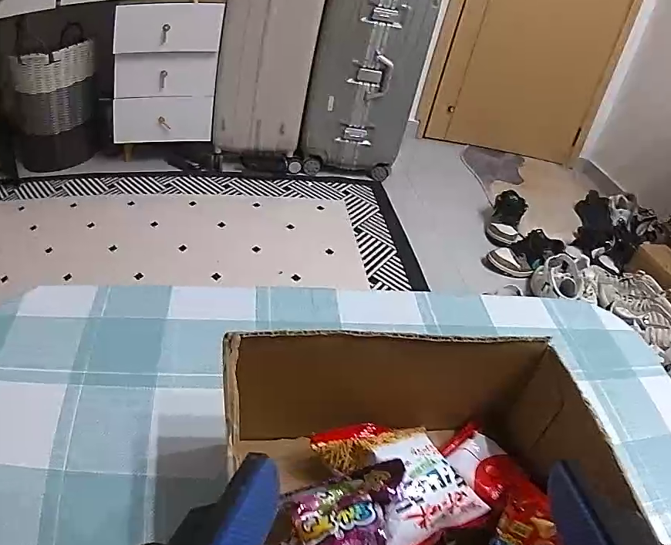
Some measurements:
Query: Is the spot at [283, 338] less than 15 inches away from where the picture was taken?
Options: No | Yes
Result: Yes
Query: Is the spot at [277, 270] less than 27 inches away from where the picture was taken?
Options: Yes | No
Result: No
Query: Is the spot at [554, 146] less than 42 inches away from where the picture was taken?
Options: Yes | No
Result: No
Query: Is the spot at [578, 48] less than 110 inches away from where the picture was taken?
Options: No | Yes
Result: Yes
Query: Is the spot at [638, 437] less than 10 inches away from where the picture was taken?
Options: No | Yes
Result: No
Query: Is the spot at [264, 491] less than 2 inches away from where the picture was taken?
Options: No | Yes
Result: No
